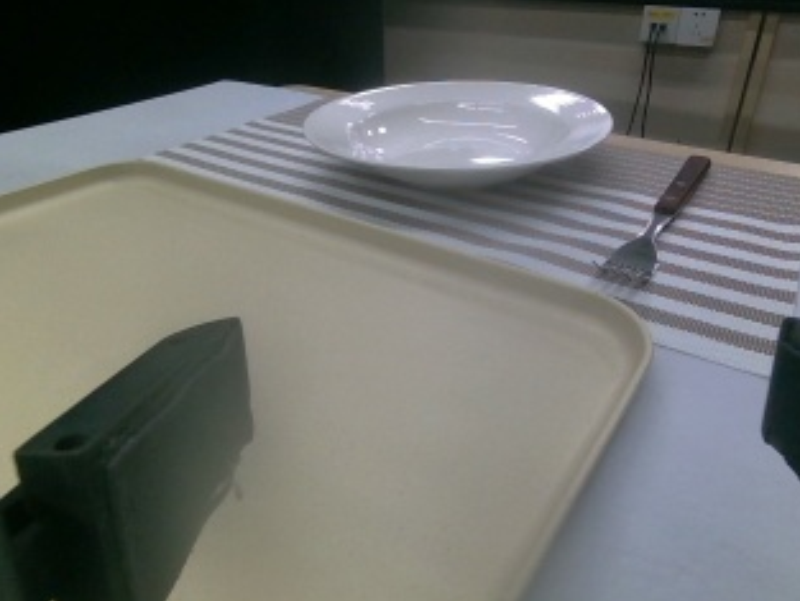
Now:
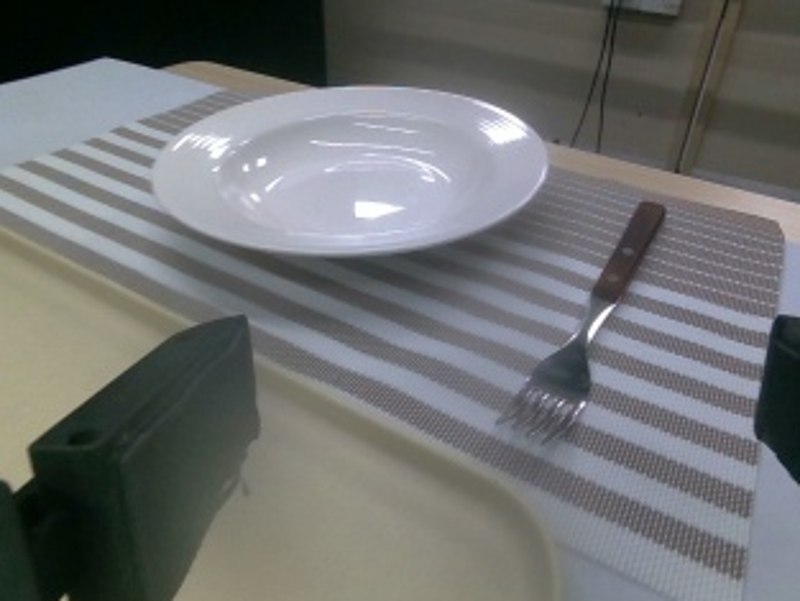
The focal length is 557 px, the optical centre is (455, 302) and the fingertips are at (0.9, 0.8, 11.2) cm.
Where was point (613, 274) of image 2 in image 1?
[670, 196]
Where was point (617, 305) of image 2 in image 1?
[674, 218]
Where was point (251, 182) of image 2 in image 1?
[374, 143]
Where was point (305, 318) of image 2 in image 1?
[424, 226]
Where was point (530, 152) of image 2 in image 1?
[598, 118]
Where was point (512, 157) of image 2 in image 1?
[583, 121]
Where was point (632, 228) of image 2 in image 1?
[685, 169]
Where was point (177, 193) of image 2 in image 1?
[323, 140]
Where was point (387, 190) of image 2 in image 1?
[480, 148]
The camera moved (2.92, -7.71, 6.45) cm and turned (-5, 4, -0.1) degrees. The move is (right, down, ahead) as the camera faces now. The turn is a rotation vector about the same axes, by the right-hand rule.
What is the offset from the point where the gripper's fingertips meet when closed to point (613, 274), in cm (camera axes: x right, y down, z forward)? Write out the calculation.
Match in image 1: (670, 196)
Lens distortion: small
Without the rotation = (670, 196) rotated by (5, -4, 0.1) degrees = (630, 148)
Disparity in y = 148 - 274 = -126 px
Pixels from centre = 148 - 302 = -154 px
Depth = (focal length * move down - pixels from centre * move ahead) / disparity = (557 * (-7.71) - (-154) * 6.45) / (-126) = (-4294.47 - (-993.3)) / (-126) = -3301.17 / (-126) = 26.2 cm
Right of the camera = (x - centre x) * depth / focal length = (613 - 455) * 26.2 / 557 = 7.4 cm
Down from the camera = (y - centre y) * depth / focal length = (274 - 302) * 26.2 / 557 = -1.3 cm
Offset = (right, down, depth) - fingertips = (7.4, -1.3, 26.2) - (0.9, 0.8, 11.2) = (6.5, -2.1, 15.0) cm
Between the fingers? no
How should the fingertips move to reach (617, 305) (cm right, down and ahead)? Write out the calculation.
Match in image 1: (674, 218)
Lens distortion: small
Without the rotation = (674, 218) rotated by (5, -4, 0.1) degrees = (634, 171)
Disparity in y = 171 - 305 = -134 px
Pixels from centre = 171 - 302 = -131 px
Depth = (focal length * move down - pixels from centre * move ahead) / disparity = (557 * (-7.71) - (-131) * 6.45) / (-134) = (-4294.47 - (-844.95)) / (-134) = -3449.52 / (-134) = 25.7 cm
Right of the camera = (x - centre x) * depth / focal length = (617 - 455) * 25.7 / 557 = 7.5 cm
Down from the camera = (y - centre y) * depth / focal length = (305 - 302) * 25.7 / 557 = 0.1 cm
Offset = (right, down, depth) - fingertips = (7.5, 0.1, 25.7) - (0.9, 0.8, 11.2) = (6.6, -0.7, 14.5) cm
Between the fingers? no
